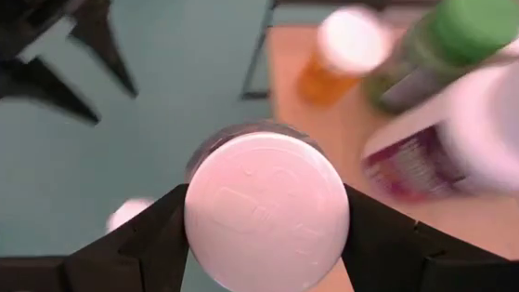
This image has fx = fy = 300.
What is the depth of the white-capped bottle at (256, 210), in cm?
8.8
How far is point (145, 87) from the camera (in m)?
0.395
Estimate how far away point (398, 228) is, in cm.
7.0
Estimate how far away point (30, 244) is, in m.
0.333
